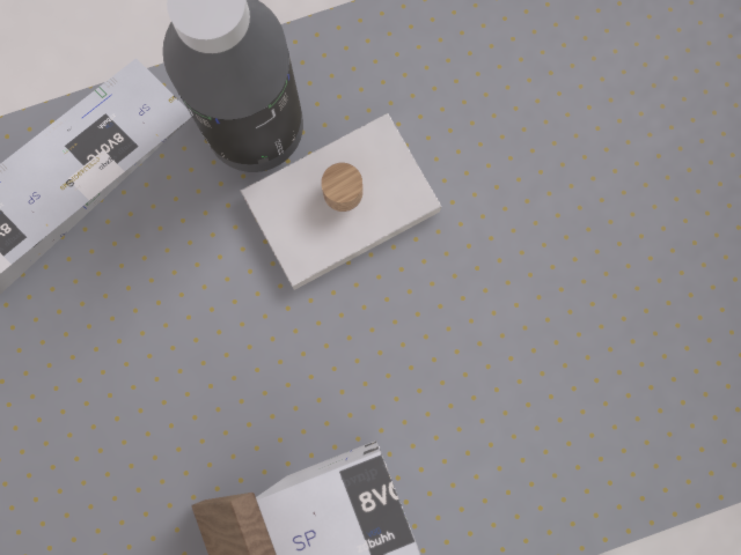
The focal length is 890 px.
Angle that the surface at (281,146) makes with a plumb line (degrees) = 0 degrees
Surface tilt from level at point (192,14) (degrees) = 0 degrees
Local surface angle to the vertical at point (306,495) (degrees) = 90 degrees
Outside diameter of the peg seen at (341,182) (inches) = 0.8 in
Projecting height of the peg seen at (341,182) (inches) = 0.8 in
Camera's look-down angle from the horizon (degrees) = 81 degrees
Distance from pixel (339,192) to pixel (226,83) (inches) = 3.7 in
